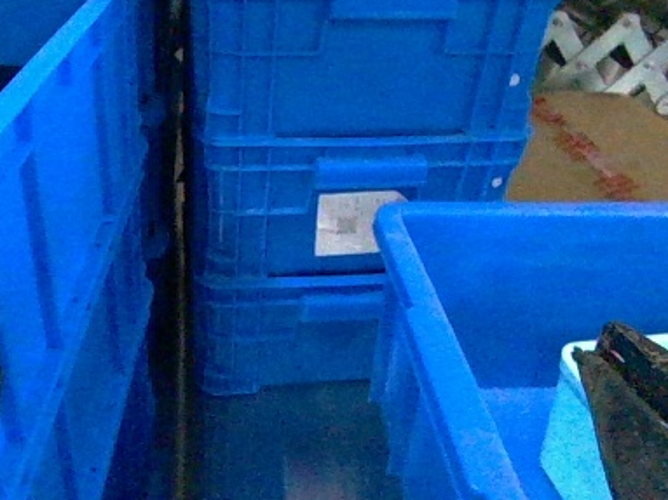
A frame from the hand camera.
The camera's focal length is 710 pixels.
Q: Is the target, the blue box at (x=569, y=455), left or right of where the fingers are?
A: right
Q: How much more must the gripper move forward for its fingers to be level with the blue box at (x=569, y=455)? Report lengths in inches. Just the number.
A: 9.3
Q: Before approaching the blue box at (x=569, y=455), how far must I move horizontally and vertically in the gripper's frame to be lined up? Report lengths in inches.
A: 8.3 right; 12.1 down
